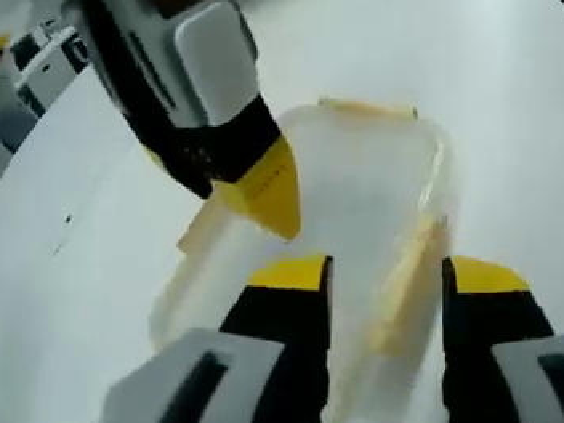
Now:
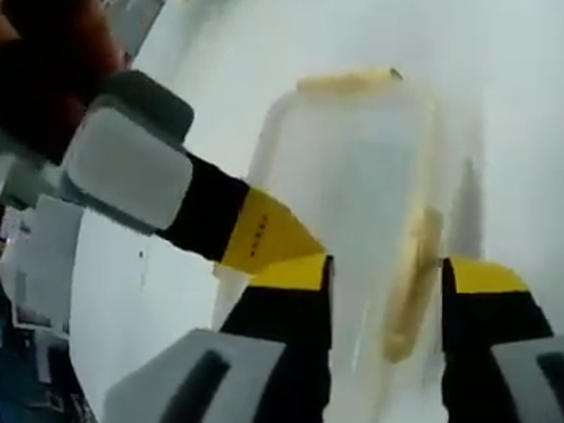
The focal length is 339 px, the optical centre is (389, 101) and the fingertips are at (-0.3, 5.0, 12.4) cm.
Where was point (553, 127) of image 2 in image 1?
[525, 197]
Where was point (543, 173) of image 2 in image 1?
[513, 233]
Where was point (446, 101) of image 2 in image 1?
[454, 145]
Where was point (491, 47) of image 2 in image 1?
[482, 122]
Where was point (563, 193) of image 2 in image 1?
[527, 251]
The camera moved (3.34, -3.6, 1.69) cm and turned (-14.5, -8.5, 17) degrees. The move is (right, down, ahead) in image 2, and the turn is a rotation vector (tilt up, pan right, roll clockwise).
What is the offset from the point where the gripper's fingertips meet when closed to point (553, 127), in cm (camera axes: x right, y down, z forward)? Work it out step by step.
Same point in image 1: (525, 197)
Lens distortion: significant, but it mostly cancels in the depth
Without the rotation = (525, 197) rotated by (14.5, 8.5, -17) degrees = (594, 60)
Disparity in y = 60 - 127 = -67 px
Pixels from centre = 60 - 101 = -41 px
Depth = (focal length × move down - pixels from centre × move ahead) / disparity = (339 × (-3.6) - (-41) × 1.69) / (-67) = (-1220.4 - (-69.29)) / (-67) = -1151.11 / (-67) = 17.2 cm
Right of the camera ≈ 9.1 cm
Down from the camera ≈ 1.5 cm
Offset = (right, down, depth) - fingertips = (9.1, 1.5, 17.2) - (-0.3, 5.0, 12.4) = (9.4, -3.5, 4.8) cm
Between the fingers? no
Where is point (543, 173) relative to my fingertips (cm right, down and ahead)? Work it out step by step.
Same point in image 1: (513, 233)
Lens distortion: significant, but it mostly cancels in the depth
Without the rotation = (513, 233) rotated by (14.5, 8.5, -17) degrees = (587, 99)
Disparity in y = 99 - 173 = -74 px
Pixels from centre = 99 - 101 = -2 px
Depth = (focal length × move down - pixels from centre × move ahead) / disparity = (339 × (-3.6) - (-2) × 1.69) / (-74) = (-1220.4 - (-3.38)) / (-74) = -1217.02 / (-74) = 16.4 cm
Right of the camera ≈ 8.2 cm
Down from the camera ≈ 3.9 cm
Offset = (right, down, depth) - fingertips = (8.2, 3.9, 16.4) - (-0.3, 5.0, 12.4) = (8.5, -1.1, 4.0) cm
Between the fingers? no
